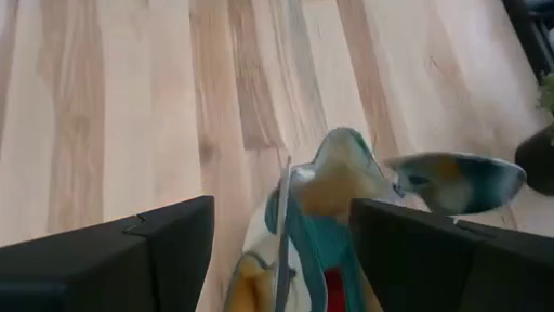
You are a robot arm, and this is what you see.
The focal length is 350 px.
**Depth comparison between the point at (x=147, y=83) and the point at (x=403, y=55): which is farther? Return JSON.**
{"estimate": "point at (x=403, y=55)"}

**need distance the point at (x=17, y=217) to the point at (x=147, y=83)
[centimetres] Return JSON.**
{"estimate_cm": 16.6}

**I need to know if the point at (x=17, y=217) is closer than 63 centimeters to the camera. Return JSON.**
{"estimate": true}

**what is distance of the point at (x=358, y=103) to the camera
[centimetres] Return JSON.**
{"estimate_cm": 38.3}

**Of the point at (x=439, y=100) and the point at (x=255, y=178), which sits deeper in the scene? Return JSON.**
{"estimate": "point at (x=439, y=100)"}

